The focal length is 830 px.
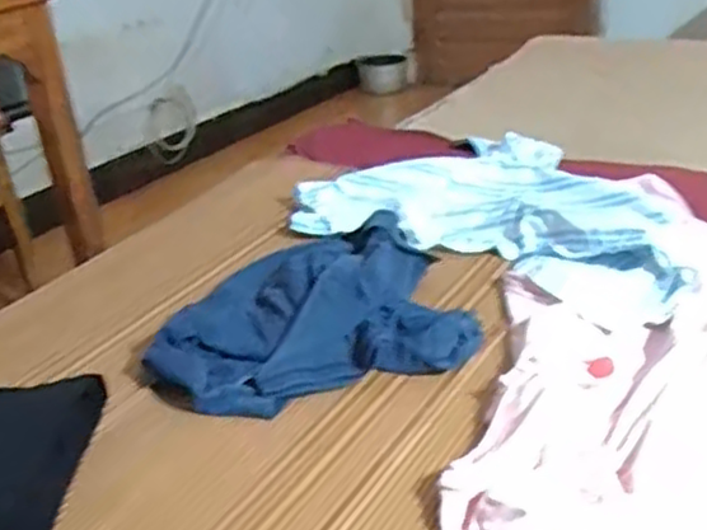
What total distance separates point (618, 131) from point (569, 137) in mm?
93

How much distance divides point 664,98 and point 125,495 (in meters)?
1.301

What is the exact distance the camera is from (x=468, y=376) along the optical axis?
0.830 m

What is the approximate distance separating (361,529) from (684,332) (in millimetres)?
417

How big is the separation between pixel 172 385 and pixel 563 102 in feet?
3.661

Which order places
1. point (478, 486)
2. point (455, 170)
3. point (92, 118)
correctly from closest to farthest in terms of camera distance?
point (478, 486), point (455, 170), point (92, 118)

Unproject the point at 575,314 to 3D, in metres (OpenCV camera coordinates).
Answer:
(0.240, 0.054, 0.889)

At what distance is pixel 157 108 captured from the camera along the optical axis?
2.403 metres

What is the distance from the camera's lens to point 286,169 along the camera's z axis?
4.209 feet

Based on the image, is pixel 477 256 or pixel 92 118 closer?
pixel 477 256

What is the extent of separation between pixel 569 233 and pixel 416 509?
1.579ft

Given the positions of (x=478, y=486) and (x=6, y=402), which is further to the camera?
(x=6, y=402)

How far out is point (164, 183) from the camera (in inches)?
104.66

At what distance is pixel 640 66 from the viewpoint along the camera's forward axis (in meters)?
1.702

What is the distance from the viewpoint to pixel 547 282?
3.099 ft

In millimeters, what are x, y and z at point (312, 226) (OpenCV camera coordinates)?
(-56, -52, 1131)

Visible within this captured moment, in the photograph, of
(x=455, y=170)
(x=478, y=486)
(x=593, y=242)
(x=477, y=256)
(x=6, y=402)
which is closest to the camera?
(x=478, y=486)

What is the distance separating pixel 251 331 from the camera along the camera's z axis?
921 mm

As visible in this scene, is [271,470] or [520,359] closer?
[271,470]

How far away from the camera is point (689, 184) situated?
3.991ft

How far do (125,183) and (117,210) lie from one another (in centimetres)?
9.4

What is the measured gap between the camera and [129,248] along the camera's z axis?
45.04 inches

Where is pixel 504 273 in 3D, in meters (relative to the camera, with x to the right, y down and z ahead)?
(0.187, 0.011, 1.024)
